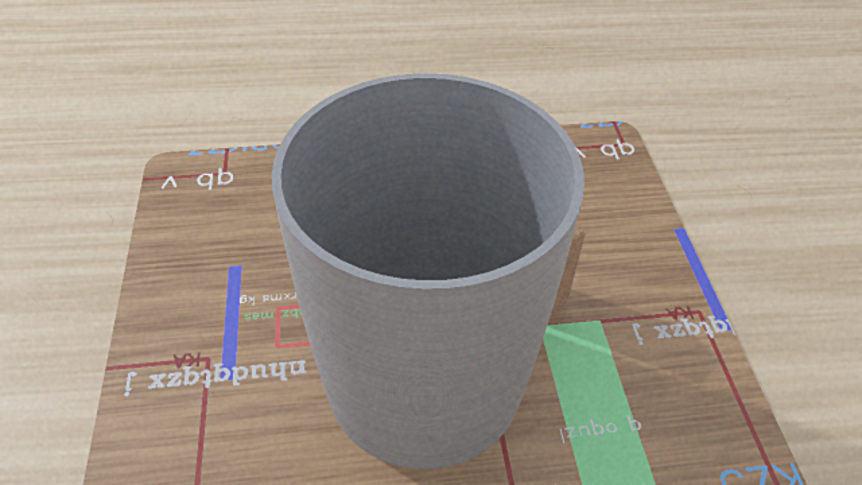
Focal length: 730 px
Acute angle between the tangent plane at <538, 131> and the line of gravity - 0 deg
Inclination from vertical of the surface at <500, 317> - 1 deg
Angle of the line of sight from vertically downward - 41 deg
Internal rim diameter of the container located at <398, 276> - 9 centimetres
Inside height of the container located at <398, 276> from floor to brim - 11 centimetres
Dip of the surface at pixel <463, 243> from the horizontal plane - 87 deg
